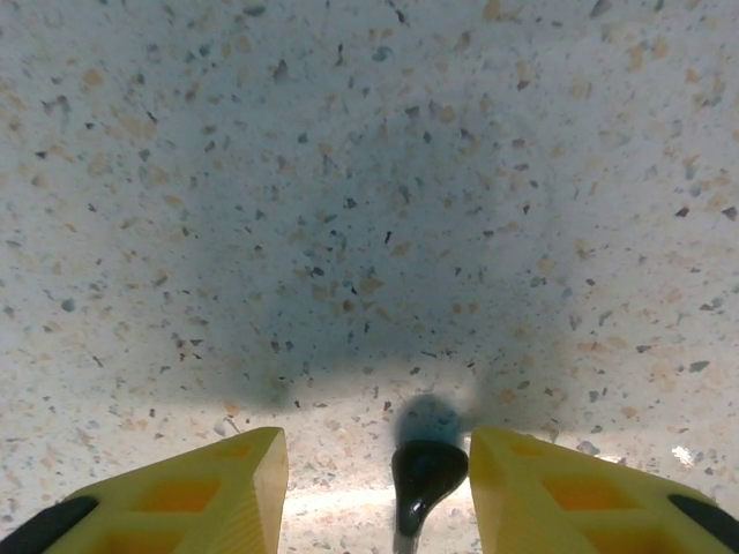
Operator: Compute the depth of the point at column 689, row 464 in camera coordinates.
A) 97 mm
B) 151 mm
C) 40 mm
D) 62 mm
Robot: A
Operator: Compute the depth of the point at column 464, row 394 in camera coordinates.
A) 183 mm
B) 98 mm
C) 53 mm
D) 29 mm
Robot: B
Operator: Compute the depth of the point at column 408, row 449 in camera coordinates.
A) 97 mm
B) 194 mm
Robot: A
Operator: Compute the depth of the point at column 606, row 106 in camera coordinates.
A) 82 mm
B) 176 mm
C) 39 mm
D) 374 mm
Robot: A
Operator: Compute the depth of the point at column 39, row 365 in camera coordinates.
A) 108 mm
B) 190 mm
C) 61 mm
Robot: A
